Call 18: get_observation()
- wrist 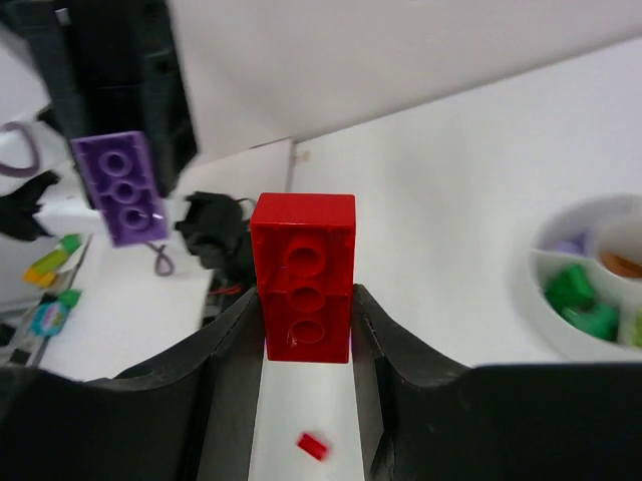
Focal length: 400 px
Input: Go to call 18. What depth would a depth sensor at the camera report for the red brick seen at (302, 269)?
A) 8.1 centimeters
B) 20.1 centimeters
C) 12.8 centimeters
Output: C) 12.8 centimeters
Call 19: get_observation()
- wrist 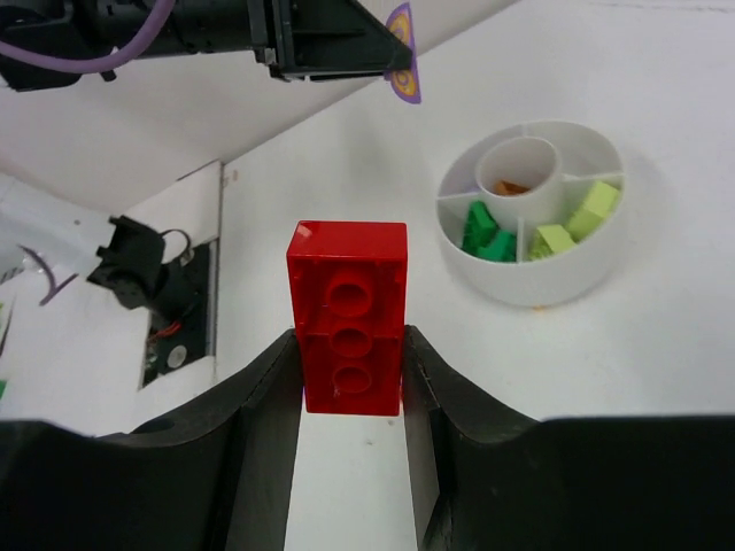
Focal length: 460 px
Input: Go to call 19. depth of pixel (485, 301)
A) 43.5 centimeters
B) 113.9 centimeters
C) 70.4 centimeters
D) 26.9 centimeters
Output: A) 43.5 centimeters
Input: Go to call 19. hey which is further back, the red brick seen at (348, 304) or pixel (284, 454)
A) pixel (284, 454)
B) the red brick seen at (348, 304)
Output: B) the red brick seen at (348, 304)
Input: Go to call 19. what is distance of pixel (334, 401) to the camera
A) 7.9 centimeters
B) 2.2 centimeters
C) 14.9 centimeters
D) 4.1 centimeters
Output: C) 14.9 centimeters
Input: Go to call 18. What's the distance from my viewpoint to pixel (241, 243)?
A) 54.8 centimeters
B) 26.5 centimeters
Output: A) 54.8 centimeters
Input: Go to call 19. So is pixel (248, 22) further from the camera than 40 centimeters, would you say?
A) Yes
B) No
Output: B) No
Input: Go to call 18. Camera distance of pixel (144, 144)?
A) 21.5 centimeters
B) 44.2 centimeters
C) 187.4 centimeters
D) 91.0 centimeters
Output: A) 21.5 centimeters
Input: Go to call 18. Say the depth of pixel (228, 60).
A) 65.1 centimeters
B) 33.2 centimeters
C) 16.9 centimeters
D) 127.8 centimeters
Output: A) 65.1 centimeters
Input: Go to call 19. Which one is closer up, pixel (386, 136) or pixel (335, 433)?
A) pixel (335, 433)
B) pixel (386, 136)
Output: A) pixel (335, 433)
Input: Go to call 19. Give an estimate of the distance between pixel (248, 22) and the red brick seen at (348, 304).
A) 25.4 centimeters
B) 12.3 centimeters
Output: A) 25.4 centimeters
